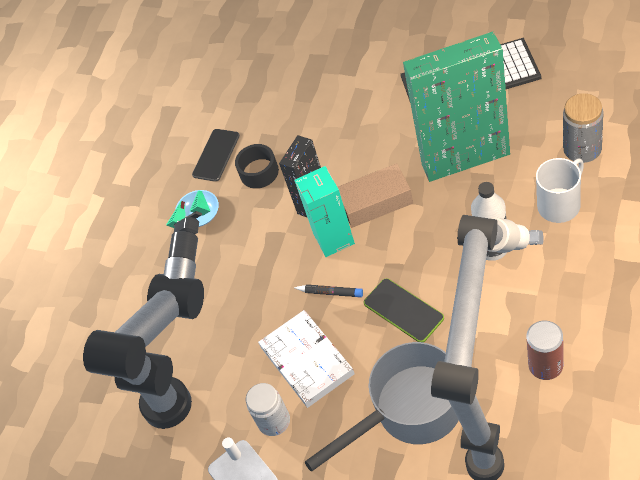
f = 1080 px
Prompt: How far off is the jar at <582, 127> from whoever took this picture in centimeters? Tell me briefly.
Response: 221 cm, roughly.

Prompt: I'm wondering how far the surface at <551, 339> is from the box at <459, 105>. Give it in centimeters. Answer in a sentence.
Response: My estimate is 53 cm.

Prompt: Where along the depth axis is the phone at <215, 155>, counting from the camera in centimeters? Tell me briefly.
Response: Around 251 cm.

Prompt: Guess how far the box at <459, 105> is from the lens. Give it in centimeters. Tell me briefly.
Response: About 218 cm from the camera.

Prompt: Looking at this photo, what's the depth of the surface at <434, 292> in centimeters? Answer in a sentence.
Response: That's 220 cm.

